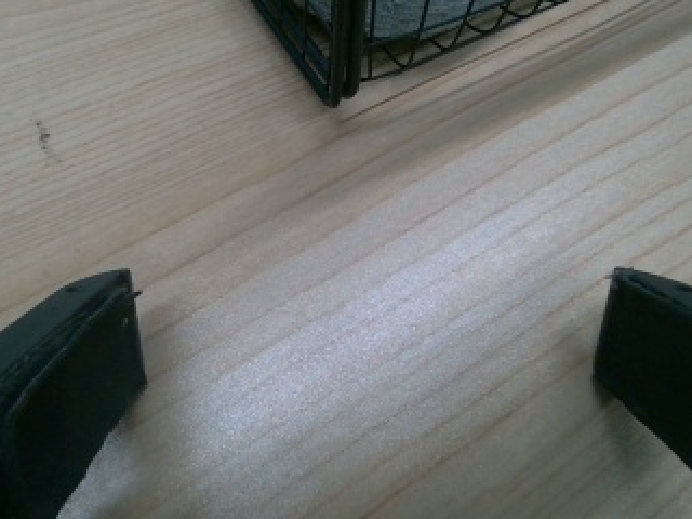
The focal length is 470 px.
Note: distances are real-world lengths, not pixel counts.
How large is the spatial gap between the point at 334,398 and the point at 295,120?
0.236ft

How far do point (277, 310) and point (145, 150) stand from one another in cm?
5.6

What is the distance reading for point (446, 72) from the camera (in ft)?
0.435

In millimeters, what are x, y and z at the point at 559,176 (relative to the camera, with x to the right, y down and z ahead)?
(53, -21, 120)

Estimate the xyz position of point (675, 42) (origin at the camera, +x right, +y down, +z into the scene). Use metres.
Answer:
(0.095, -0.063, 0.141)

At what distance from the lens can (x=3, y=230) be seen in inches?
4.18

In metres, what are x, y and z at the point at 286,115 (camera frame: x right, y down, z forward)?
(-0.016, -0.038, 0.124)

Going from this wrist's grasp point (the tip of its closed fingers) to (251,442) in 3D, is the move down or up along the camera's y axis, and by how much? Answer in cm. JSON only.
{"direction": "down", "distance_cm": 2.8}

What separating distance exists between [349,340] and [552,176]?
0.066m

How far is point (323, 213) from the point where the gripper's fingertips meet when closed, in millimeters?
20

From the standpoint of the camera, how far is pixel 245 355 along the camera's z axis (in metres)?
0.097

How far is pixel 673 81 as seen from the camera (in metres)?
0.134

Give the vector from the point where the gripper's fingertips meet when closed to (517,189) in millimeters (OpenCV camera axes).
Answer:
(39, -25, 4)

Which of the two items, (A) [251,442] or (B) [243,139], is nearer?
(A) [251,442]

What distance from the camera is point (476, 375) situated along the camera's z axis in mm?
98

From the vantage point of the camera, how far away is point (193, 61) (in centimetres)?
13.1

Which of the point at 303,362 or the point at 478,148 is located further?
the point at 478,148

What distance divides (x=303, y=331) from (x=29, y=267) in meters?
0.065

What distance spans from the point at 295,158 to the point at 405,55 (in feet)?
0.154

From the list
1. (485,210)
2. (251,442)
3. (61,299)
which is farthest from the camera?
(485,210)

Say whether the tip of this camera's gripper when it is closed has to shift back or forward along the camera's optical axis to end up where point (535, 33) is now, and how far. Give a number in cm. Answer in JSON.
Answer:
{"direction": "forward", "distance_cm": 2.7}

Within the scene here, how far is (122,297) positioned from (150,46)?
9.1 cm

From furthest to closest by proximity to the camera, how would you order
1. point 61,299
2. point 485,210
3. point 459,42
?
point 459,42
point 485,210
point 61,299

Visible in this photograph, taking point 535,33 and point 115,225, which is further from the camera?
point 535,33

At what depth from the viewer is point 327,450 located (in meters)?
0.091

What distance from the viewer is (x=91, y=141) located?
0.386 ft

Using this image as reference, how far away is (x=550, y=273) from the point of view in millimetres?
108
